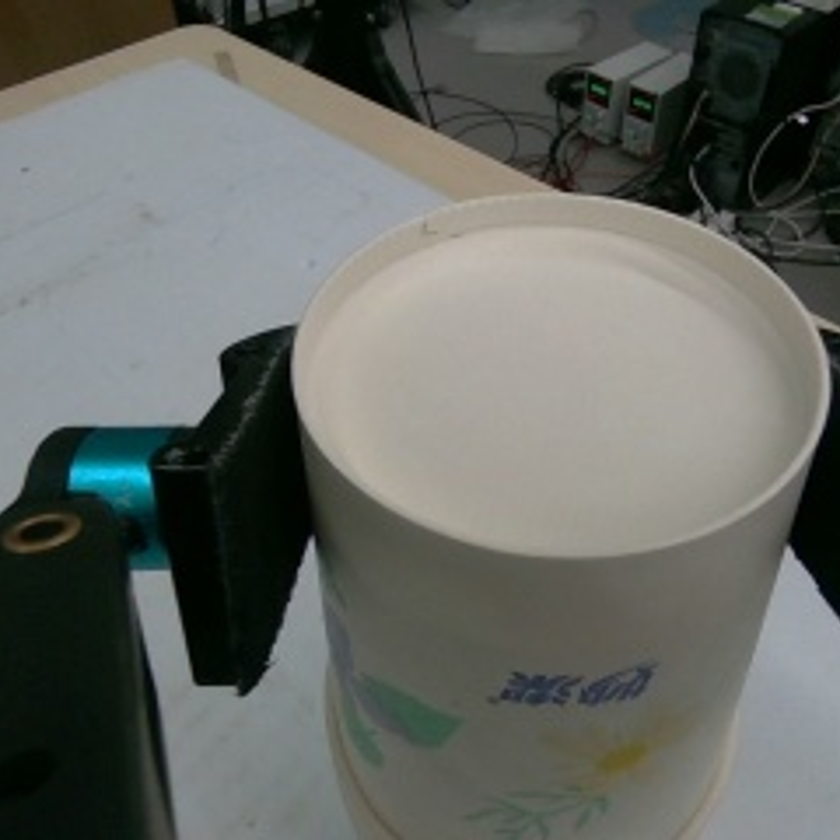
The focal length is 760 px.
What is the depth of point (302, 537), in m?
0.10
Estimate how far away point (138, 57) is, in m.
0.59
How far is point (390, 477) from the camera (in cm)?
8.0
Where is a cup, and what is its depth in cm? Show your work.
Position in the image: (565, 376)
Edges: (316, 518), (789, 518)
Span in the image = 789 - 316 = 473 px
Real span ≈ 5.1 cm
Distance = focal length * real span / span in the image = 760 * 5.1 / 473 = 8.2 cm
